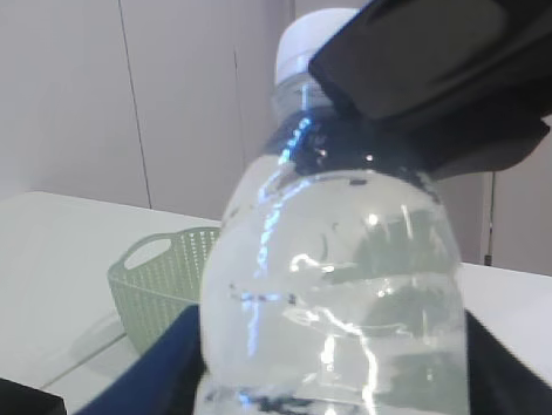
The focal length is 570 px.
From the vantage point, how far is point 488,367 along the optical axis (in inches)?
3.54

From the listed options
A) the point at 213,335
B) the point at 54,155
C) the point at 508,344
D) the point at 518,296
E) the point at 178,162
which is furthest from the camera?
the point at 178,162

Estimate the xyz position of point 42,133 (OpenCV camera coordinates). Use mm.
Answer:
(-458, -148, 1179)

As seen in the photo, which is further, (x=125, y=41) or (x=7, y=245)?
(x=125, y=41)

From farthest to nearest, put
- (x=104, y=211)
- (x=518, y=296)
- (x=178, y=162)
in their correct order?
(x=178, y=162) > (x=104, y=211) > (x=518, y=296)

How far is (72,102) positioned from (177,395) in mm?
1227

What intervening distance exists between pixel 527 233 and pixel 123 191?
1.091 meters

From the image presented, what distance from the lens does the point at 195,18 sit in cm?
148.8

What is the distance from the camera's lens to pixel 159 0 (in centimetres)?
137.7

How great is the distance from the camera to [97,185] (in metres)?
1.312

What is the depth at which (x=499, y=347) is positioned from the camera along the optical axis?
9.7cm

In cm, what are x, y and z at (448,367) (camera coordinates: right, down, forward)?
(2.8, 2.6, 9.4)

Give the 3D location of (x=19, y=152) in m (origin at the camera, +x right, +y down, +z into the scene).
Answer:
(-0.487, -0.105, 1.143)

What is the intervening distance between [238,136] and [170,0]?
1.459 feet

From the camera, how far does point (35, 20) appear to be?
1128 millimetres

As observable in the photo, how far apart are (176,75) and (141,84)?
11.9 cm

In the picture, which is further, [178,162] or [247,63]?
[247,63]

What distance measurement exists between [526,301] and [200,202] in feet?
3.625

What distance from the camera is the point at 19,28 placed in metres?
1.105

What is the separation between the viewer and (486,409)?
85 mm

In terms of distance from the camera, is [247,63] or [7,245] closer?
[7,245]

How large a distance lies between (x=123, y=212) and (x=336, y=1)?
104.5cm

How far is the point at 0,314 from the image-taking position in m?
0.712
